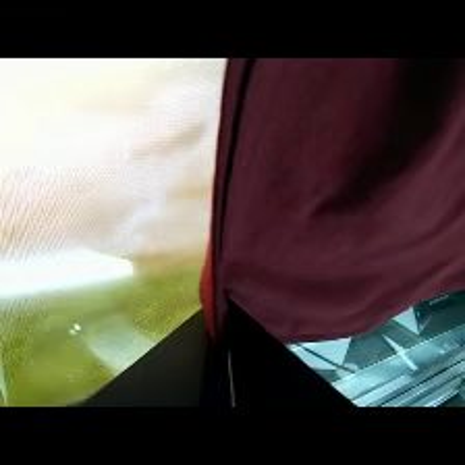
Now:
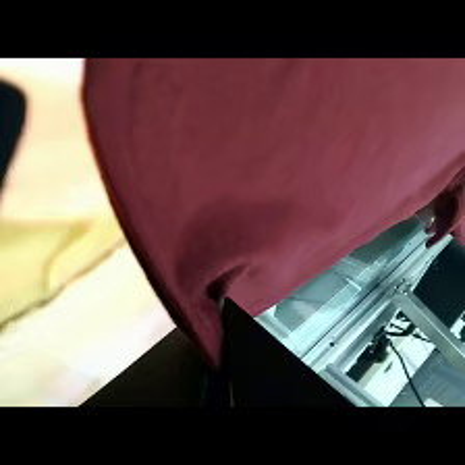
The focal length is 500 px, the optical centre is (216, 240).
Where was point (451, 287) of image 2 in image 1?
out of view
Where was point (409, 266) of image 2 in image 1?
out of view
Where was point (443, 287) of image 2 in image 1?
out of view
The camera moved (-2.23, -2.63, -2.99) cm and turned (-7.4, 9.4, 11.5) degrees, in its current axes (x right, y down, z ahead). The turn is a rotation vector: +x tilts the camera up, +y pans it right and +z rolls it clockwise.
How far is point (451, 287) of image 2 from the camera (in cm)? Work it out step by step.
Match in image 1: out of view, so can't triangulate
Depth ≈ 68.7 cm
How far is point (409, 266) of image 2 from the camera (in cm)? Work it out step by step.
Match in image 1: out of view, so can't triangulate
Depth ≈ 61.5 cm
